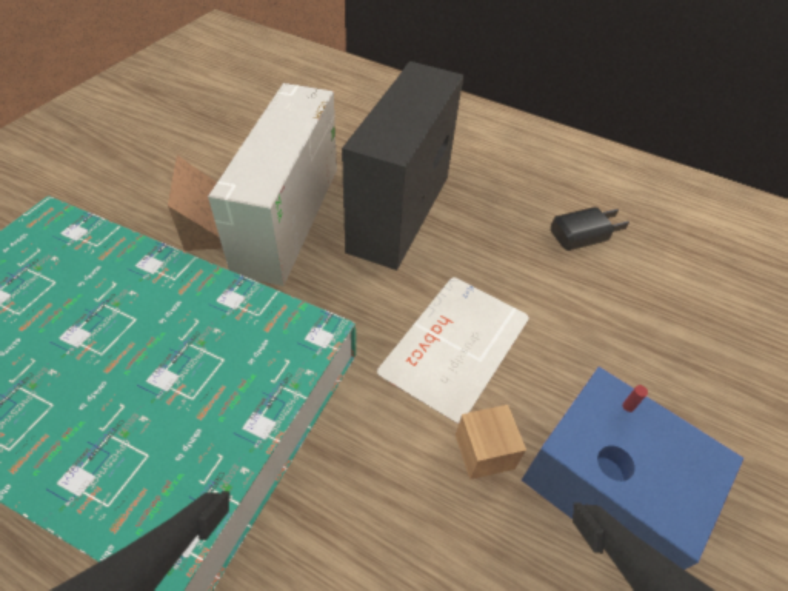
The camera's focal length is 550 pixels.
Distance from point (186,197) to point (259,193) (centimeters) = 7
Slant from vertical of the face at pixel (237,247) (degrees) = 0
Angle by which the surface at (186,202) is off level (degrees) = 50
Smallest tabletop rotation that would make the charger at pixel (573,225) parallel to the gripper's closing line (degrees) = 22
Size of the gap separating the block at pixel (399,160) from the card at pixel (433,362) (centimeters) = 3
